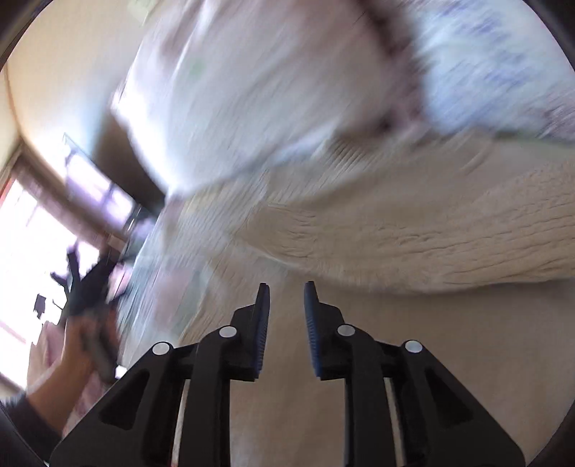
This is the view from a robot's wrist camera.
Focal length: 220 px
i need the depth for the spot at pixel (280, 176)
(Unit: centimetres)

29.6

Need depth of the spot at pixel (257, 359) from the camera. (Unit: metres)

0.068

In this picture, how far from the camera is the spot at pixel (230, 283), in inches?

9.1

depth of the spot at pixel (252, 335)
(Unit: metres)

0.077

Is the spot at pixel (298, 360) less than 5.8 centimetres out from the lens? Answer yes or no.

No.

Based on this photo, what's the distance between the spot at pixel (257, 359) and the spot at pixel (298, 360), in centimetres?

9.3

